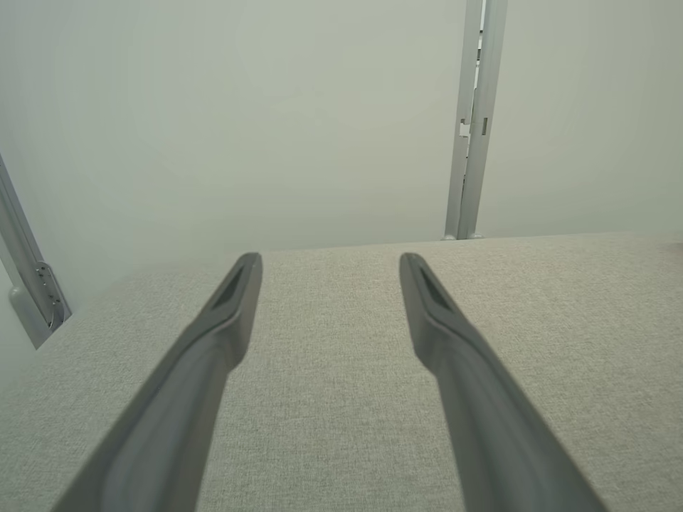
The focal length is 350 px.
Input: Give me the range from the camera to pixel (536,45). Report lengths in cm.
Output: roughly 65.8 centimetres
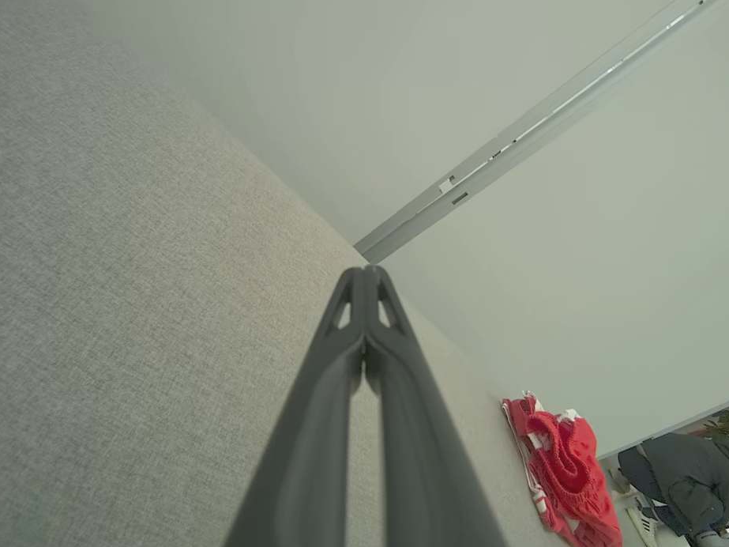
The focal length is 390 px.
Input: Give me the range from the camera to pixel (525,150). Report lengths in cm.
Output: roughly 72.5 centimetres
